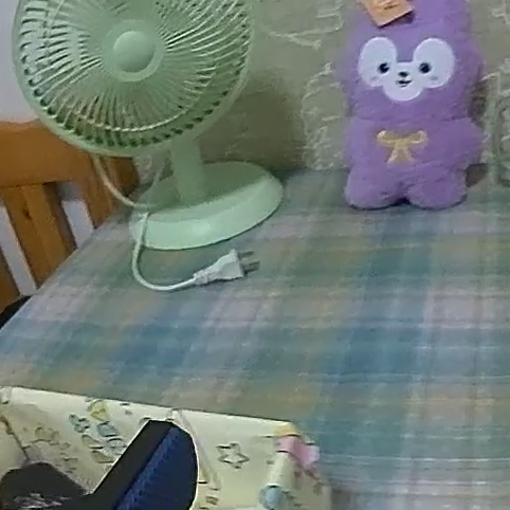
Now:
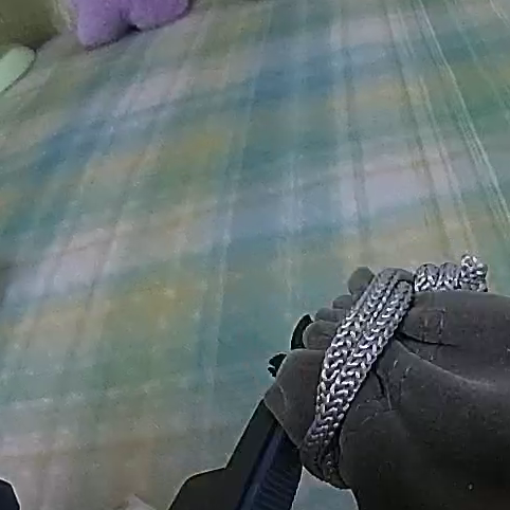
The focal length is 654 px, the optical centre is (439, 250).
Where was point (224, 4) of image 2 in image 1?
[503, 204]
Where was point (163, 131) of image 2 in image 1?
[490, 372]
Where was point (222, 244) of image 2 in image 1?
out of view
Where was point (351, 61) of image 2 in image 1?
out of view
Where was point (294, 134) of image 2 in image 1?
out of view
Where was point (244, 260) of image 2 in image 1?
out of view
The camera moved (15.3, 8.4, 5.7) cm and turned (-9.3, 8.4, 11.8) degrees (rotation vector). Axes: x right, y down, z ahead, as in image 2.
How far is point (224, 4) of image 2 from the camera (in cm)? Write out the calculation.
Same point in image 1: (503, 204)
Lens distortion: too large to triangulate
Depth ≈ 56.5 cm
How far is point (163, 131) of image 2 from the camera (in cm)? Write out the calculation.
Same point in image 1: (490, 372)
Lens distortion: too large to triangulate
Depth ≈ 38.0 cm
